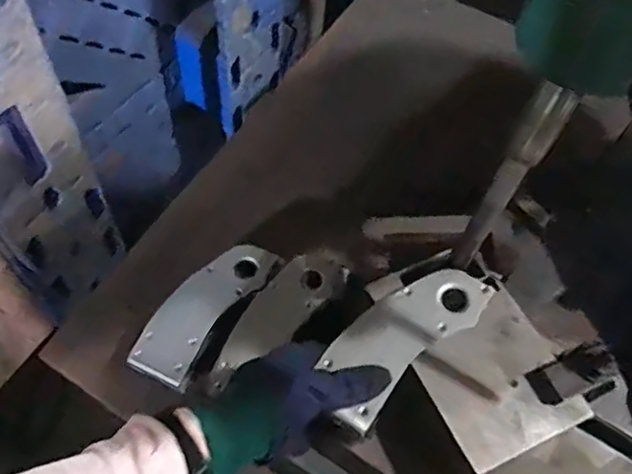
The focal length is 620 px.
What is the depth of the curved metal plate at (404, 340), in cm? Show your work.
Opposite edges: (338, 419), (479, 278)
True size ≈ 16.8 cm
Apparent size = √((479 - 338)² + (419 - 278)²) = 199 px
Distance from the camera = focal length · true size / apparent size = 620 · 16.8 / 199 = 52.3 cm
